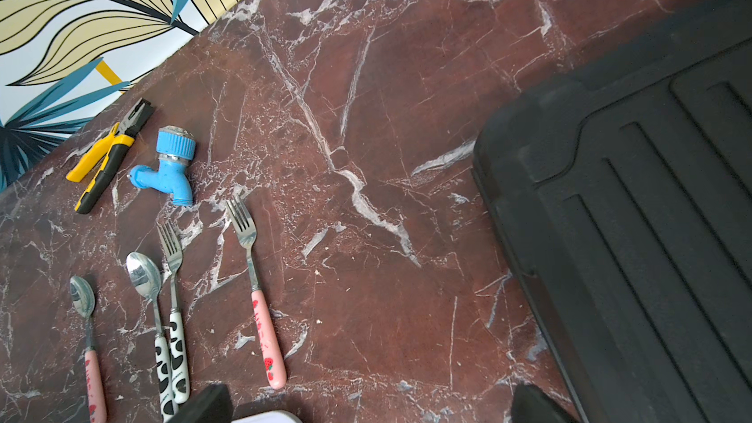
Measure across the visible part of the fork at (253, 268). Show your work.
Actual span ≈ 18.6 cm
Edges: (235, 195), (282, 387)
Apparent span = √((282 - 235)² + (387 - 195)²) = 198 px
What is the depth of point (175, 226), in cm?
35.7
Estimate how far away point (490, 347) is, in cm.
20.9
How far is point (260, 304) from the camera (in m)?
0.276
